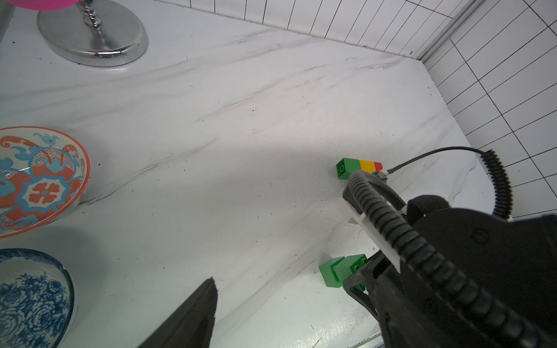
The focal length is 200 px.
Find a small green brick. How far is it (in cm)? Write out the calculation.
Location: (349, 164)
Endpoints: (337, 174), (357, 159)
Span in pixels = sqrt((357 - 337)**2 + (174 - 159)**2) = 25 px
True span ~ 4.9 cm
Depth = focal length * true span / span in pixels = 200 * 4.9 / 25 = 39.2 cm
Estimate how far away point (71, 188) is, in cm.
24.8
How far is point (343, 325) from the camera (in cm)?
30.5
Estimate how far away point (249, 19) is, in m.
0.508
